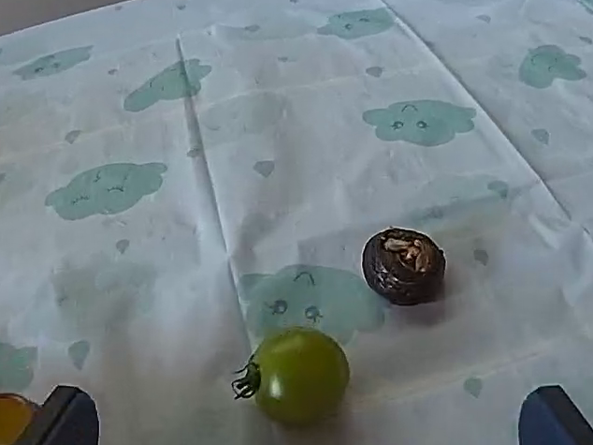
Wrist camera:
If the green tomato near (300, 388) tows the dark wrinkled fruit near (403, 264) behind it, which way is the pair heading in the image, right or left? left
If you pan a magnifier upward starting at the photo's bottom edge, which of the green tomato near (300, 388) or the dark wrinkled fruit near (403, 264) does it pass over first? the green tomato
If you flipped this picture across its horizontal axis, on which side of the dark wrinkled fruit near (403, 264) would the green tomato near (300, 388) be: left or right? left
